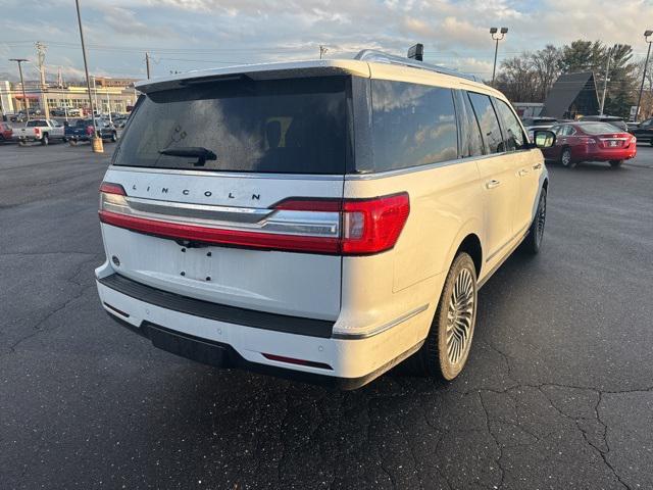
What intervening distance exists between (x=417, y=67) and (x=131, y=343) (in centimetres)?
288

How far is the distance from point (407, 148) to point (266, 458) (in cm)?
177

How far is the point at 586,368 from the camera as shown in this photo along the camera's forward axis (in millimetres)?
3170

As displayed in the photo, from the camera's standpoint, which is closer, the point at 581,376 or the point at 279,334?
the point at 279,334

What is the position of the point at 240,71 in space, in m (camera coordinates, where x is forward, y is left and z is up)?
(2.24, 0.42, 0.85)

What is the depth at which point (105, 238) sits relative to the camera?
2.82 metres

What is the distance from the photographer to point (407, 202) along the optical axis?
217cm

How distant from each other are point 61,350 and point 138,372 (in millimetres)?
759

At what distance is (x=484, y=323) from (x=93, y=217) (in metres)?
7.08

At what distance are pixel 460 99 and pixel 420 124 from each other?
780mm

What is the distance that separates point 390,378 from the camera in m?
3.07

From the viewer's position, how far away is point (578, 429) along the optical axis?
2.54m

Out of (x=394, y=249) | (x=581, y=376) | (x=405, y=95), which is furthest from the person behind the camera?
(x=581, y=376)

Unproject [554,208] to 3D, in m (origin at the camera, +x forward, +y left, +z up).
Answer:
(8.98, -4.47, 0.71)

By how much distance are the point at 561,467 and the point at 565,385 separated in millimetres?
816

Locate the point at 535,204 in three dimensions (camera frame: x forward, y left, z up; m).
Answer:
(5.21, -2.37, 0.46)

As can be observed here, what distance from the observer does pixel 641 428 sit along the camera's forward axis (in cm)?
254

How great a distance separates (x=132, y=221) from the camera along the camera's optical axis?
8.26 feet

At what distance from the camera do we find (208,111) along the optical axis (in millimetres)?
2402

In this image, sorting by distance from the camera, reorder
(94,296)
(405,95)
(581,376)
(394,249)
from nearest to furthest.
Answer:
(394,249) → (405,95) → (581,376) → (94,296)

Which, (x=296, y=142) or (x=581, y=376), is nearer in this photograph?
(x=296, y=142)

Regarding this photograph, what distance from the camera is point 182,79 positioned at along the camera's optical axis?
247 cm

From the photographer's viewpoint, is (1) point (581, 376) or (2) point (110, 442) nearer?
(2) point (110, 442)
